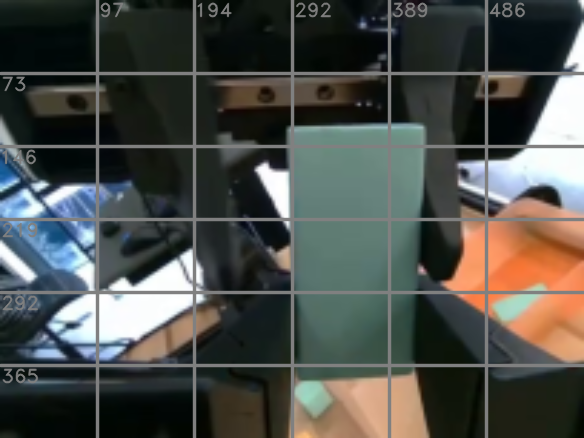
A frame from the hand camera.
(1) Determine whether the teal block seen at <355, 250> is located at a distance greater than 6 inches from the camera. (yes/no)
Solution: no
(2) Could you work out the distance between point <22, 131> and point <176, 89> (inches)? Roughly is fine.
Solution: 2 inches
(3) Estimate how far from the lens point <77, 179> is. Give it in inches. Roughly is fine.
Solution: 6 inches
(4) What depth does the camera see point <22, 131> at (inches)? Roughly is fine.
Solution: 5 inches
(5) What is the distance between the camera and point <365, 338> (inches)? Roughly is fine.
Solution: 4 inches
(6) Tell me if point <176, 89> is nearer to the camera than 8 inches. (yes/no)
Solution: yes
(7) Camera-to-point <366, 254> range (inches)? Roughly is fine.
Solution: 4 inches
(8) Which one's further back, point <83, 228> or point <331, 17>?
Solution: point <83, 228>
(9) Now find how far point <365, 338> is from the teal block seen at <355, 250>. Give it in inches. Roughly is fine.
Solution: 1 inch
